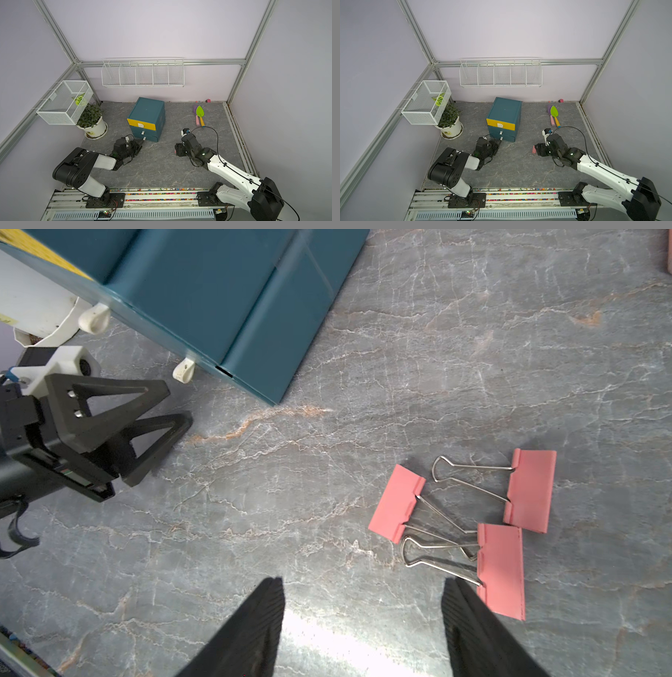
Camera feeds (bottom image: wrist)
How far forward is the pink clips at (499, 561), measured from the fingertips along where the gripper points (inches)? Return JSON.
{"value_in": 2.5}
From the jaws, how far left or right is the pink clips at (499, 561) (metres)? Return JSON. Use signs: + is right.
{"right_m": 0.089}
